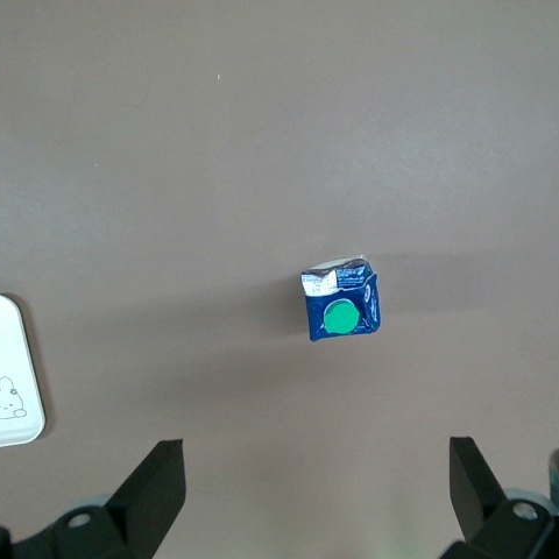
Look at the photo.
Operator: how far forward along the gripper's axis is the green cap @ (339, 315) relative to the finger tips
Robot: 26.3 cm
